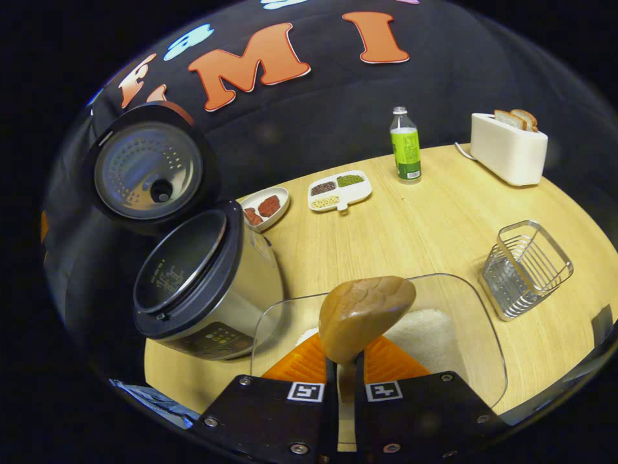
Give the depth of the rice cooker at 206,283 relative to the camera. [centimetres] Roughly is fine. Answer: Approximately 18 centimetres.
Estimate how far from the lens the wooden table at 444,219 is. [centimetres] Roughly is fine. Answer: 32 centimetres, roughly.
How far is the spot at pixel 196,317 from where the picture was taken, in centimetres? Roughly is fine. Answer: Looks like 16 centimetres.
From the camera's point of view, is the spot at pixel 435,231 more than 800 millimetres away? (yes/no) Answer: no
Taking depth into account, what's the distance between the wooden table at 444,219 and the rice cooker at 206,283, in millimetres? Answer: That's roughly 385 millimetres.
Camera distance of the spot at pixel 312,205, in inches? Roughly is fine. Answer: Approximately 19 inches.
